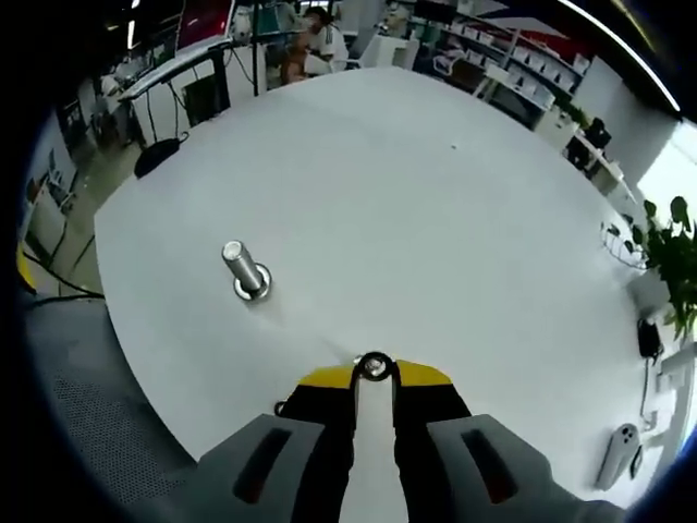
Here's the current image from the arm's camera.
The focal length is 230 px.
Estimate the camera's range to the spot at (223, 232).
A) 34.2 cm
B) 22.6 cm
B
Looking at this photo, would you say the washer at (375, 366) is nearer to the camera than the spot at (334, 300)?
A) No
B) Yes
B
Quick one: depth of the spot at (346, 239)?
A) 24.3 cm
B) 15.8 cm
A
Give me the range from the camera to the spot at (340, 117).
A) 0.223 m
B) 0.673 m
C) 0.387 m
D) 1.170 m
C
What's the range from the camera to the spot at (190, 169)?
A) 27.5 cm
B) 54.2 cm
A
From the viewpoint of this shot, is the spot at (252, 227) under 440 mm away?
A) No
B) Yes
B
